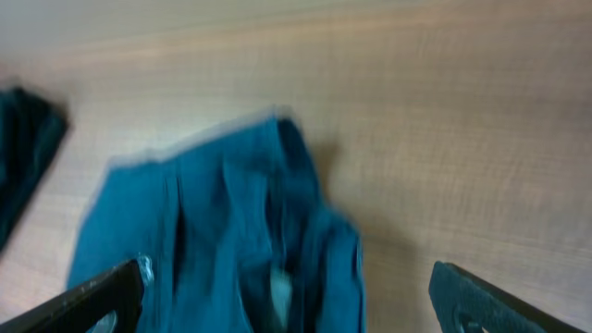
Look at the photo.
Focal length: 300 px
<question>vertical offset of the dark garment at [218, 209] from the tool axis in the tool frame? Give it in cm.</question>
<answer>The gripper should go 6.4 cm down.</answer>
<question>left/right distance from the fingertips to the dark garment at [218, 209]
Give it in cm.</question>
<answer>6.2 cm left or so.</answer>
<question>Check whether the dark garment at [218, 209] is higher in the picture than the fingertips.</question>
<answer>Yes.</answer>
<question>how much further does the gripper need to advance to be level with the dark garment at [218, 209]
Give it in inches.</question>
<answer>5.4 in from the fingertips.</answer>
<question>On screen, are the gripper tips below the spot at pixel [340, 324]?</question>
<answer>No.</answer>
